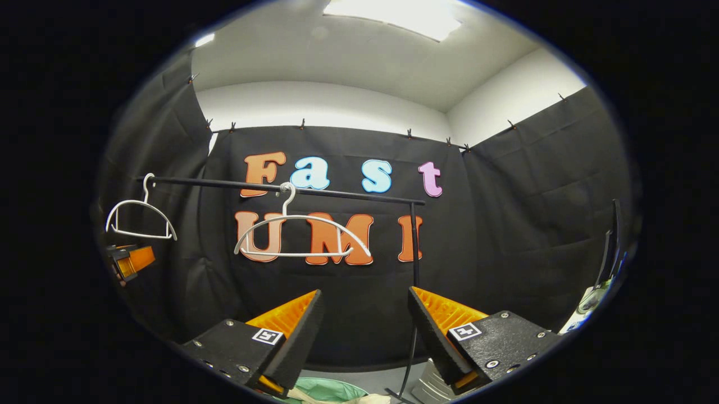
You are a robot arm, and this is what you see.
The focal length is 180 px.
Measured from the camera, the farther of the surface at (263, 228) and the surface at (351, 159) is the surface at (351, 159).
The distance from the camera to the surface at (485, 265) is 101.3 cm.
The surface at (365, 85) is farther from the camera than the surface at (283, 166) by 75.9 cm.
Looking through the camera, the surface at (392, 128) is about 173.0 cm away.
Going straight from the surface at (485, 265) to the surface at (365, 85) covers 247.5 cm.
